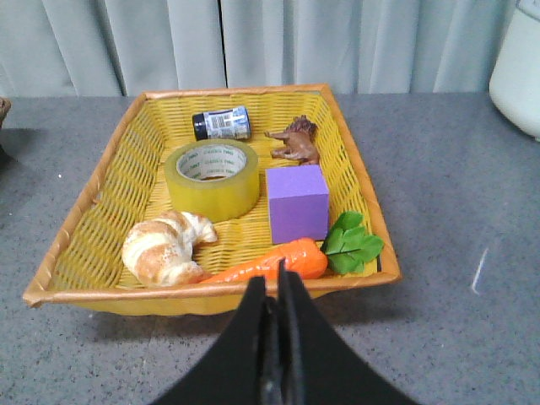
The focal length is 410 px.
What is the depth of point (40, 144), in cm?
64.6
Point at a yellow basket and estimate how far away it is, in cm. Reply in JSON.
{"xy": [84, 236], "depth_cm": 39.6}
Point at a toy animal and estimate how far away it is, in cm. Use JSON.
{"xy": [293, 141], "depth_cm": 56.3}
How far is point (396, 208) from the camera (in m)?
0.505
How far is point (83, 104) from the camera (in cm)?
76.3
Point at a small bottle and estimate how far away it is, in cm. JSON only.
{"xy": [221, 123], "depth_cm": 58.5}
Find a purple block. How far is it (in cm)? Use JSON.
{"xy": [297, 202], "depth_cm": 41.1}
